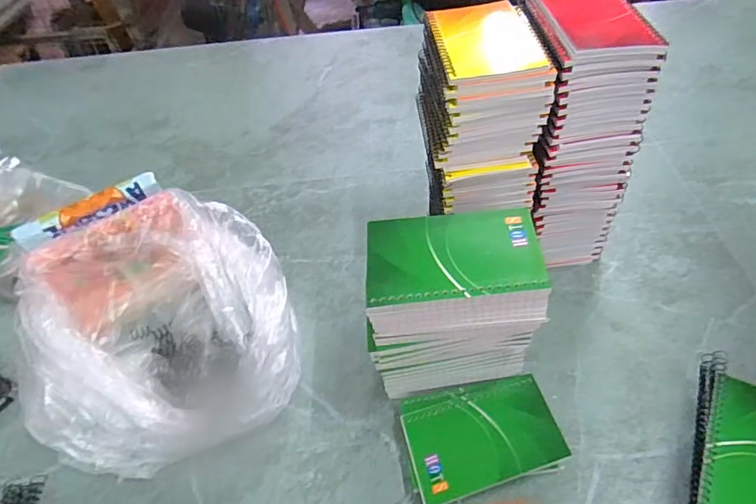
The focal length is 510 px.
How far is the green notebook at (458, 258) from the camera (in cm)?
38.8
